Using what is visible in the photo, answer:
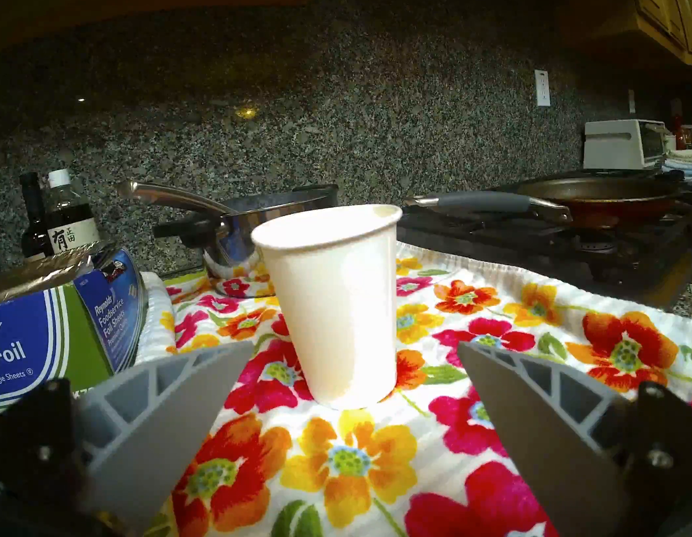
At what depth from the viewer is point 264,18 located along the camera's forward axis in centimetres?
52.9

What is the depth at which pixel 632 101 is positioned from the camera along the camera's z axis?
1.200m

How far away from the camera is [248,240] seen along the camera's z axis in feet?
1.171

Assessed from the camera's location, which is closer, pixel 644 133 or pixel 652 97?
pixel 644 133

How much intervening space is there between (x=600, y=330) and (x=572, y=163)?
1.138 metres

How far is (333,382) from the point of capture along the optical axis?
0.180m

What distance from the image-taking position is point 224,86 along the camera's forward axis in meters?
0.531

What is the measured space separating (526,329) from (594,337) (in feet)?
0.160

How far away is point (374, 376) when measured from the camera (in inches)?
7.11

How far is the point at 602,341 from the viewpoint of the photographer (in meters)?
0.188

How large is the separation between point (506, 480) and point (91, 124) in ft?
2.204

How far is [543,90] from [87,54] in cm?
116.8

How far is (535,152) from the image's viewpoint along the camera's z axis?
36.67 inches

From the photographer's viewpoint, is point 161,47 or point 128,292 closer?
point 128,292

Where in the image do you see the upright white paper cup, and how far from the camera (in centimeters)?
(339, 310), 15.6 centimeters

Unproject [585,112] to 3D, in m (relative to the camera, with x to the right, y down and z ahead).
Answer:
(0.885, -0.574, 1.022)

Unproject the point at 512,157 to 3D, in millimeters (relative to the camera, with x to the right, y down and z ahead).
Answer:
(491, -326, 886)

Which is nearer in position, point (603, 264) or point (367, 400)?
point (367, 400)
